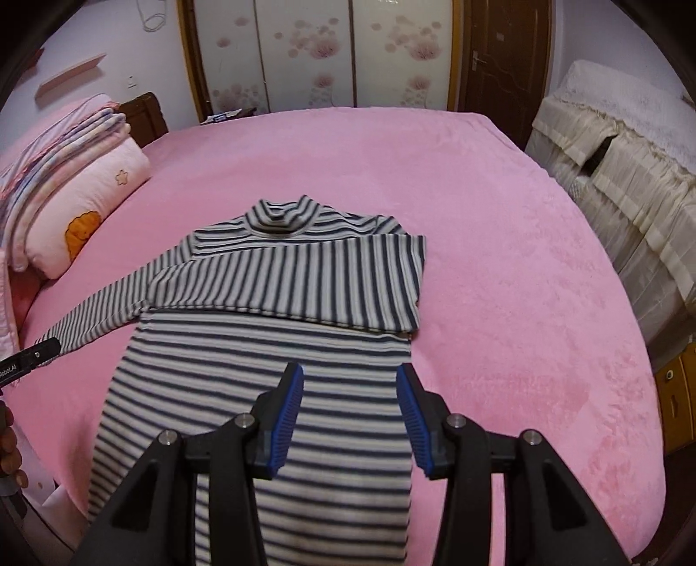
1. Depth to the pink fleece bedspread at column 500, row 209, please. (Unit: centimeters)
46.6 cm.
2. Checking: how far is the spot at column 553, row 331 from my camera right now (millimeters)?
290 mm.
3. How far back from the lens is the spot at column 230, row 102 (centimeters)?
164.6 cm.
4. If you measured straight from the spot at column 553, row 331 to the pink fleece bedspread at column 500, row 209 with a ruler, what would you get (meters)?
0.292 m.
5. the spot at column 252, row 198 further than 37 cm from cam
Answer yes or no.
Yes.
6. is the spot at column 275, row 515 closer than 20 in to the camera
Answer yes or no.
Yes.
